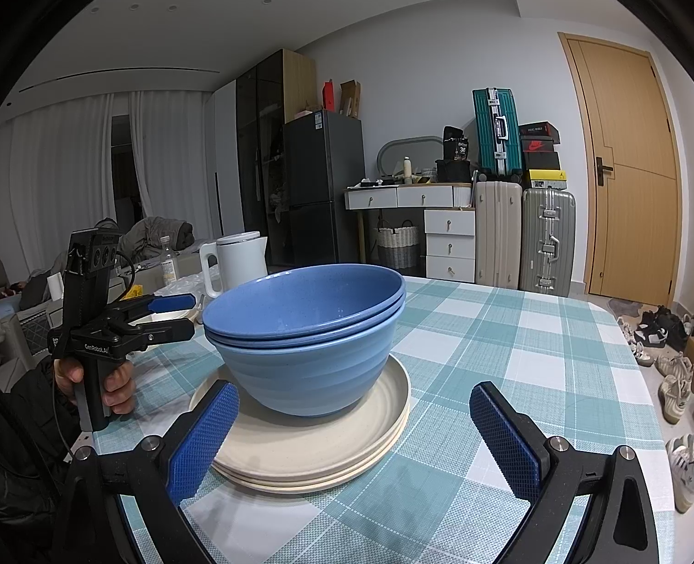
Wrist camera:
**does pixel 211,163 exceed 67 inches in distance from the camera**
Yes.

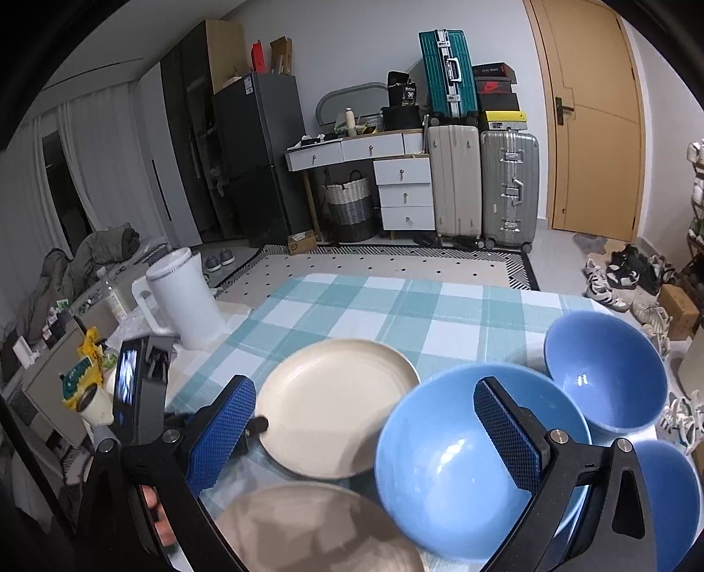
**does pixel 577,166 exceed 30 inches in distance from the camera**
Yes.

